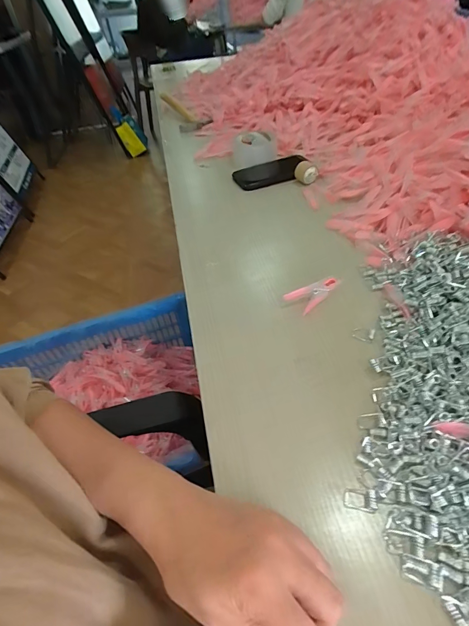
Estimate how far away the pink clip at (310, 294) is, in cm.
43.4
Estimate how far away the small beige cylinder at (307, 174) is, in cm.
64.7
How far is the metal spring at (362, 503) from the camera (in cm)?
26.7
